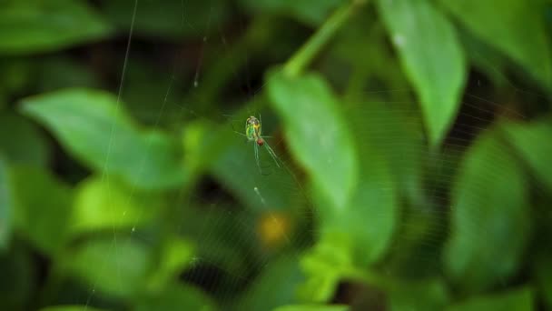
Prompt: I want to know how far the green spider is from the camera.
Options: 5.7 inches | 9.8 inches | 3.3 inches
Response: 9.8 inches

Prompt: In this picture, how far from the camera is the spot at (162, 182)?
Options: 17.5 inches | 31.7 inches | 9.7 inches
Response: 9.7 inches

Prompt: How far is the green spider near (258, 138) away from the spot at (34, 131)?
Options: 5.1 inches | 3.0 inches
Response: 3.0 inches

Prompt: What depth would a depth sensor at the camera report for the spot at (34, 131)?
Options: 5.8 inches | 3.0 inches | 11.4 inches
Response: 11.4 inches

Prompt: Any idea how far the spot at (83, 218) is from the spot at (162, 182)?
Options: 1.1 inches | 0.6 inches
Response: 1.1 inches

Prompt: How far off is the spot at (83, 218) from whoever took this picture?
Options: 5.2 inches | 10.3 inches
Response: 10.3 inches

Prompt: I need to know: is the spot at (454, 261) over 20 inches from the camera?
Options: Yes | No
Response: No

